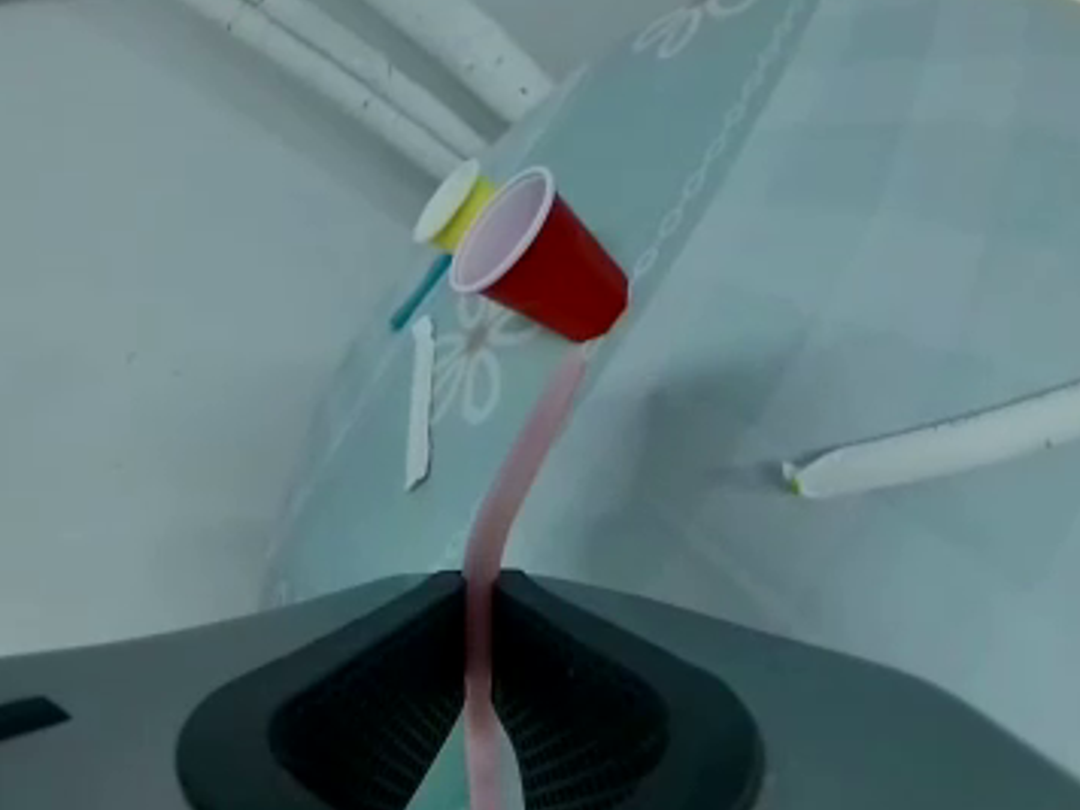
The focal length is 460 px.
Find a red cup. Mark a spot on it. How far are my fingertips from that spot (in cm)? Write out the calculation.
Where the fingertips would meet: at (451, 562), depth ≈ 10.7 cm
Red cup: at (526, 253), depth ≈ 19.4 cm
Ahead = object depth - fingertip depth = 19.4 - 10.7 = 8.7 cm
Right of the fingertips ≈ 2.7 cm
Down from the fingertips ≈ -9.3 cm
Straight-line distance = sqrt(ahead^2 + right^2 + down^2) = sqrt(8.7^2 + 2.7^2 + (-9.3)^2) = 13.0 cm
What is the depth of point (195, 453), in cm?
64.0
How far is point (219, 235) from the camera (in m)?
0.743
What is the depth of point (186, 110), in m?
0.744
